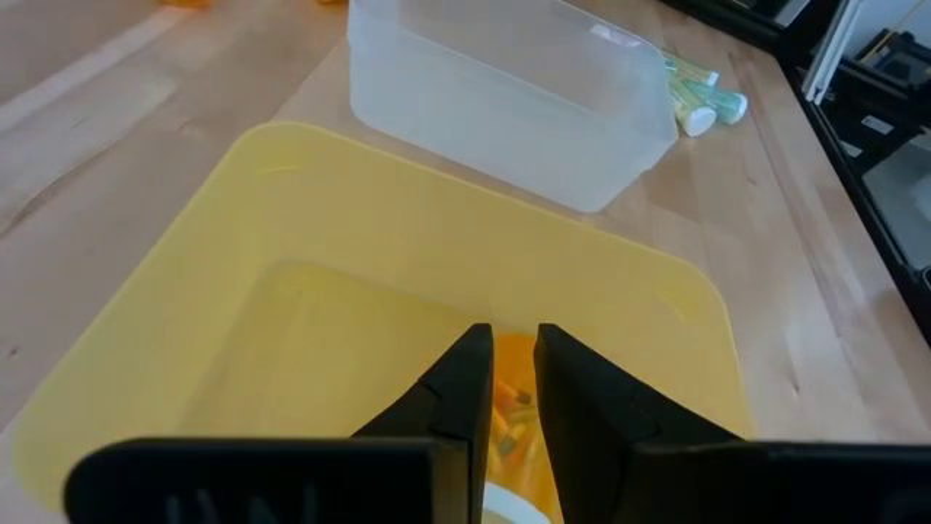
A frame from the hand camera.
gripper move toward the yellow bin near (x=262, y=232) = 9.7 centimeters left, 0.2 centimeters up, 9.2 centimeters forward.
